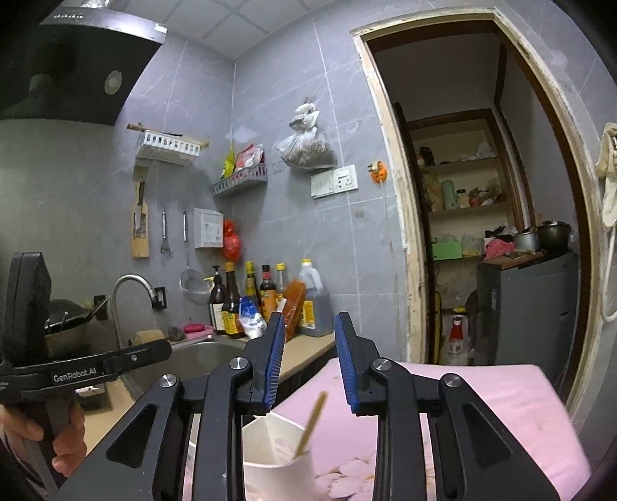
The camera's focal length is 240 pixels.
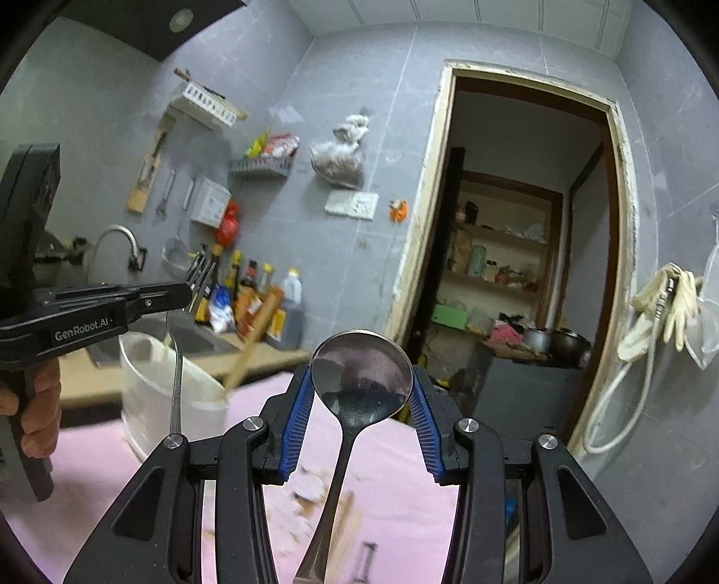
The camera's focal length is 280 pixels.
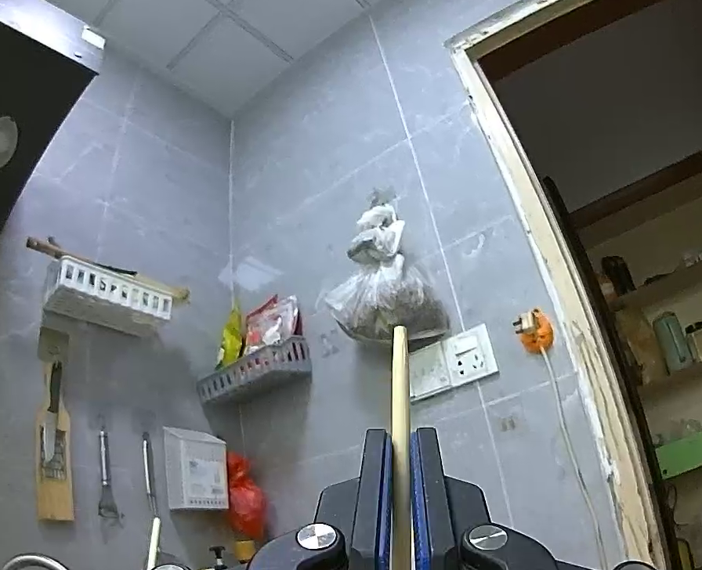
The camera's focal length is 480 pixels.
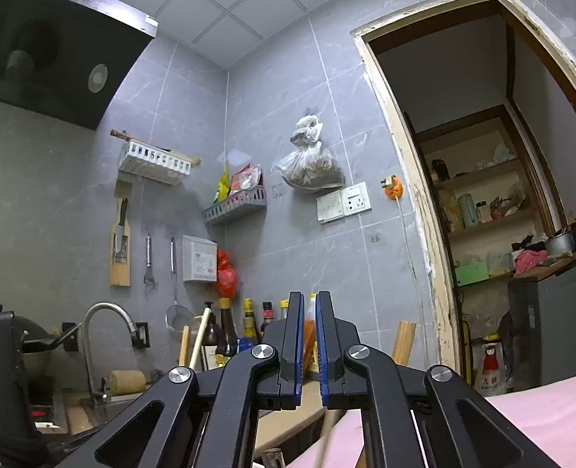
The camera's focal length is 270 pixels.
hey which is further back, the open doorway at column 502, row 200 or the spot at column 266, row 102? The open doorway at column 502, row 200.
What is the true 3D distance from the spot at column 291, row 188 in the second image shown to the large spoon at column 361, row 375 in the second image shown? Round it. Around 100 cm.
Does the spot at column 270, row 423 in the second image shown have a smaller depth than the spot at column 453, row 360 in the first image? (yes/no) Yes.
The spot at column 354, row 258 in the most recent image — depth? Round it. Around 75 cm.
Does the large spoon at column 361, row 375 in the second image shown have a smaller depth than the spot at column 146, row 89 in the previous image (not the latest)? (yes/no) Yes.
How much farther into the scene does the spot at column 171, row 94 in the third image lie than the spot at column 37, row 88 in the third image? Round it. Around 84 cm.
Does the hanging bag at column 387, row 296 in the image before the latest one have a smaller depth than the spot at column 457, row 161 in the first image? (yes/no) Yes.
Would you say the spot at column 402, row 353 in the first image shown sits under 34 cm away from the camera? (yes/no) No.
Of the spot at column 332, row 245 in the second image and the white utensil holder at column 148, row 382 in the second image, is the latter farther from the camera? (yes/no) No.
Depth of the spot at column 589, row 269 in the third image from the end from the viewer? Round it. Around 109 cm.
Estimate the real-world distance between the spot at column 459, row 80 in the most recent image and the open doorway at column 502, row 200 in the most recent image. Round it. Around 94 cm.
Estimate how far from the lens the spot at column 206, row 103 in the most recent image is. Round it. Around 119 cm.
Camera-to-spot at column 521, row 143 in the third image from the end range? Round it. Around 150 cm.
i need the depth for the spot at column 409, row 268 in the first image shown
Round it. Around 67 cm.
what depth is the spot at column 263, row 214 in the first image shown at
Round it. Around 97 cm.
